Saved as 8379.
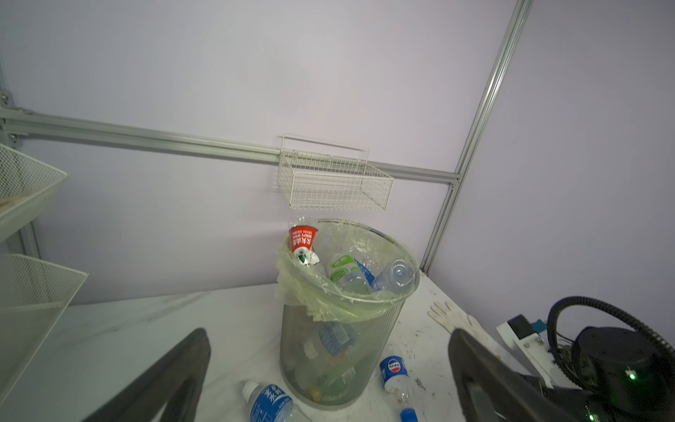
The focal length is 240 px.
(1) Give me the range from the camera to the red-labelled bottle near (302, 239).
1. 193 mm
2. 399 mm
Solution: 2
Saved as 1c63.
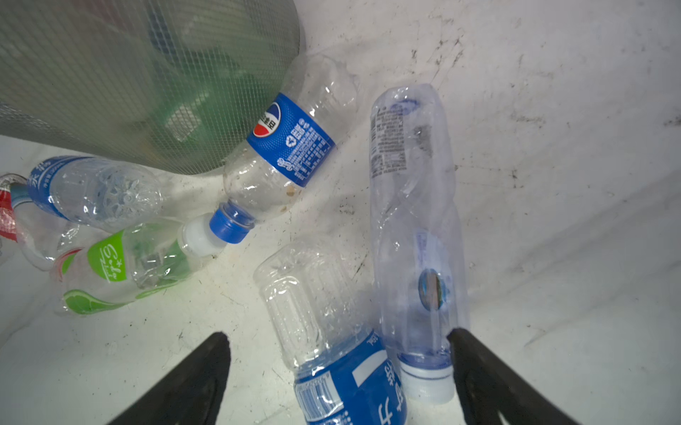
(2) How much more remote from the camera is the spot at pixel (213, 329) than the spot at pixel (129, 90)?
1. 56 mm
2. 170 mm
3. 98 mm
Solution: 3
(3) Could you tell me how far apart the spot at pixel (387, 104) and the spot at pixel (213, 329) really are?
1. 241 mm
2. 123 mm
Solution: 1
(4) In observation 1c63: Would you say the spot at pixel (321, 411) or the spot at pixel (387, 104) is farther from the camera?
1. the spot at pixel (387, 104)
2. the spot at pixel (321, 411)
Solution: 1
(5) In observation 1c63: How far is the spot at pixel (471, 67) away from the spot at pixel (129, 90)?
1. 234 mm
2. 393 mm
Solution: 1
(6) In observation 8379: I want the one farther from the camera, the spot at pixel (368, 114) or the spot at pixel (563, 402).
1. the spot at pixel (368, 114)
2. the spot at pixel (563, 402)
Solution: 1
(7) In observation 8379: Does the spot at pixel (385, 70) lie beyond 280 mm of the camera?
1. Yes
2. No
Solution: 1
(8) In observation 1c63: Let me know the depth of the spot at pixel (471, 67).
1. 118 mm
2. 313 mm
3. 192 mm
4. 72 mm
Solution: 3
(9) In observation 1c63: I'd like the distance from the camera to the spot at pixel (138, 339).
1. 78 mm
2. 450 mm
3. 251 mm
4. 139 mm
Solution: 3
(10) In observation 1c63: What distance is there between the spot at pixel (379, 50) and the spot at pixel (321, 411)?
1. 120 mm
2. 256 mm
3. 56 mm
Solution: 2
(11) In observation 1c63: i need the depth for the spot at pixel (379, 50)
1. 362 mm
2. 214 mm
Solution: 2
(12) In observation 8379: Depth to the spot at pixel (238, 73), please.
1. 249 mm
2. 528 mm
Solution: 2
